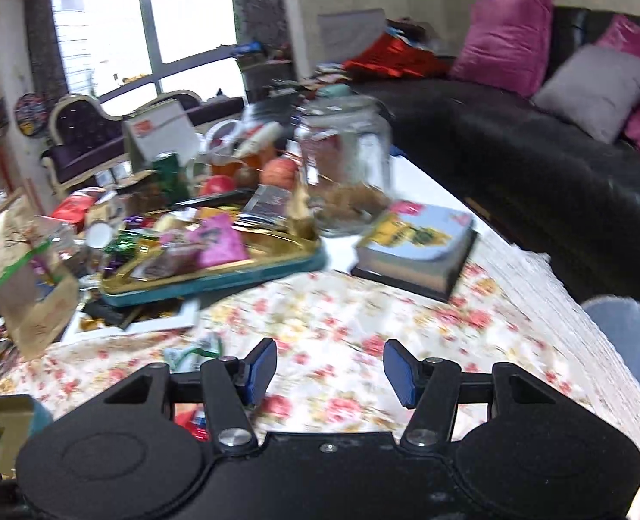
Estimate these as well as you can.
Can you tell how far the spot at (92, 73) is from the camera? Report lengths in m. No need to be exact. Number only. 1.92
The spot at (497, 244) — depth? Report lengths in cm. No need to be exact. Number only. 37
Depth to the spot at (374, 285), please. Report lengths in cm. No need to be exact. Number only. 35
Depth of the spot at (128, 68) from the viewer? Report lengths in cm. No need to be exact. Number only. 202
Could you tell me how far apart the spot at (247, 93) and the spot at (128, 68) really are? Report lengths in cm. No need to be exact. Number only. 123
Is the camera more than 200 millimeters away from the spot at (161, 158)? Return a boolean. True
